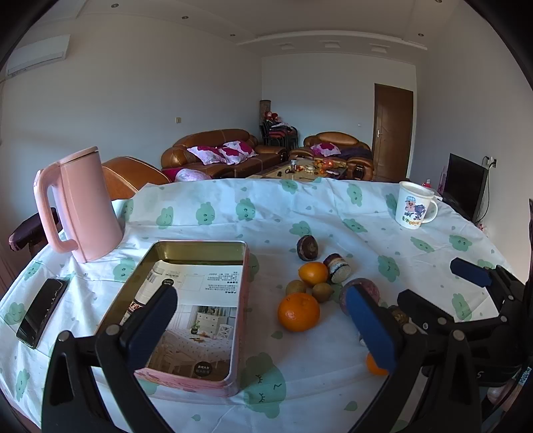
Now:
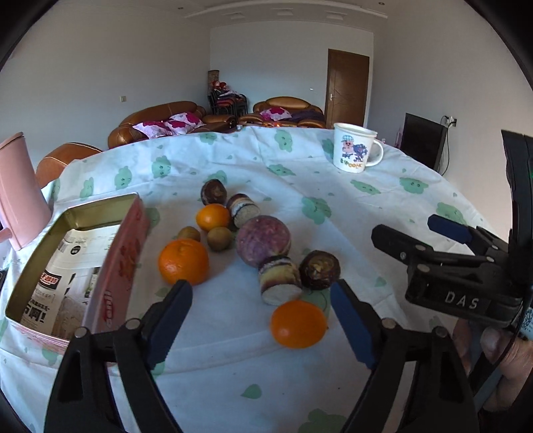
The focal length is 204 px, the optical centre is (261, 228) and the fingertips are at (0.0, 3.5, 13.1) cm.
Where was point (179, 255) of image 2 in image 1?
[302, 309]
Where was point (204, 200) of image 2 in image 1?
[300, 253]
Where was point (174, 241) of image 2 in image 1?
[292, 294]
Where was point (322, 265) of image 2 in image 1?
[400, 317]
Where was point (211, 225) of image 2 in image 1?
[315, 280]
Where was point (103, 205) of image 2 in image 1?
[202, 245]
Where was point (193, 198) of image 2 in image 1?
[284, 248]
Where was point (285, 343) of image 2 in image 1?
[375, 372]
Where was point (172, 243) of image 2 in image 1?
[293, 296]
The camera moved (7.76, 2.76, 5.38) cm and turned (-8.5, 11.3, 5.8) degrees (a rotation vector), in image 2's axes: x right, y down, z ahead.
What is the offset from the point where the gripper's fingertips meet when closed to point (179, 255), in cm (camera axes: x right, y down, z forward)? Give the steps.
In image 1: (302, 309)
Lens distortion: too large to triangulate
Depth ≈ 15.9 cm
Right of the camera ≈ -6.8 cm
Down from the camera ≈ 2.3 cm
From the fingertips = (right, down, depth) - fingertips = (-6.8, 2.3, 15.9) - (0.0, 3.5, 13.1) = (-6.8, -1.2, 2.8) cm
Is that point where the fingertips would close? no
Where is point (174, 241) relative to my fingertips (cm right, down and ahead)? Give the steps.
In image 1: (292, 294)
Lens distortion: too large to triangulate
Depth ≈ 17.2 cm
Right of the camera ≈ -7.8 cm
Down from the camera ≈ 1.2 cm
From the fingertips = (right, down, depth) - fingertips = (-7.8, 1.2, 17.2) - (0.0, 3.5, 13.1) = (-7.8, -2.3, 4.1) cm
Is that point where the fingertips would close? no
